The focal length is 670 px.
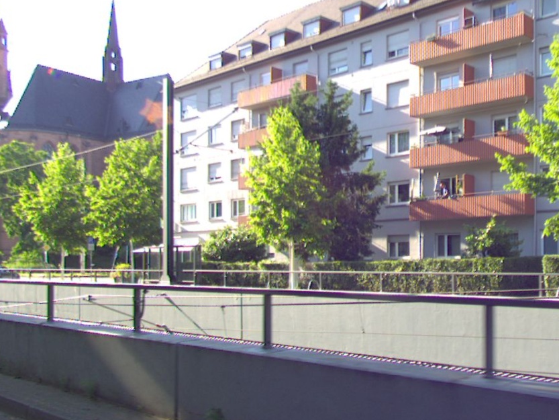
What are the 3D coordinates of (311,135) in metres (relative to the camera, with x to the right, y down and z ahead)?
(1.81, -3.92, 36.70)

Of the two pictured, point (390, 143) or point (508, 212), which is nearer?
point (508, 212)

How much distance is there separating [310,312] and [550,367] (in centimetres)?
649

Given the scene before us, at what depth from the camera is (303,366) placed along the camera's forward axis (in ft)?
53.6

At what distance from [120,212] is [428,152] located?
62.8 ft

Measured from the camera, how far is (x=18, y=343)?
8.41m

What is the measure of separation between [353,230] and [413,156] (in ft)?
17.2

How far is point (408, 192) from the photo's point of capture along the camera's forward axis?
4231 cm

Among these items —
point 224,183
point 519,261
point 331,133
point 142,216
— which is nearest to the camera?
point 519,261

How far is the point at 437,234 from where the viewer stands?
3645 centimetres

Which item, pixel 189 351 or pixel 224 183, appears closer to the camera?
pixel 189 351

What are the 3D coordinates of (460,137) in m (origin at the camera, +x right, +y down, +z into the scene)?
(9.84, -3.86, 35.52)

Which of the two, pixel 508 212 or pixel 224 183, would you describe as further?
pixel 224 183

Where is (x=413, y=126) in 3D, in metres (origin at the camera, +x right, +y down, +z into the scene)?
(7.73, -4.69, 38.14)

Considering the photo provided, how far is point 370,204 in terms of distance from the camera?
38.6m

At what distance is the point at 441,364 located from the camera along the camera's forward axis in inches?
515

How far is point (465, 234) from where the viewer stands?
34991 mm

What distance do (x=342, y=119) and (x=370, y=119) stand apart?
5349 millimetres

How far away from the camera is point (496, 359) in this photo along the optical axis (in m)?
12.1

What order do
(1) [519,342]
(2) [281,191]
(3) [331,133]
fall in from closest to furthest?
1. (1) [519,342]
2. (2) [281,191]
3. (3) [331,133]

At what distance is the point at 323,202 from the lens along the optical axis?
35435mm

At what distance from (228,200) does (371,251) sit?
15.2m

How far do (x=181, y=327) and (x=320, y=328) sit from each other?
240 inches
